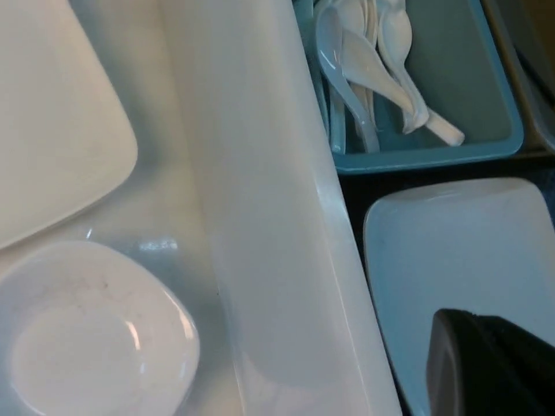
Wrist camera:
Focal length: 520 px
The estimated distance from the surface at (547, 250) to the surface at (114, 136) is forty-three centimetres.
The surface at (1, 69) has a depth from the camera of thirty-six centimetres.
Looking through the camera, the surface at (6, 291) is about thirty centimetres away.
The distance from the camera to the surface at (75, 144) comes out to thirty-six centimetres.
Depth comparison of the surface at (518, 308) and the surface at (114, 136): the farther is the surface at (518, 308).
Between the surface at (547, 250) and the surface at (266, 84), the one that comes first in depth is the surface at (266, 84).
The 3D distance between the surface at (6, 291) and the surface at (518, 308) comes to forty-four centimetres.
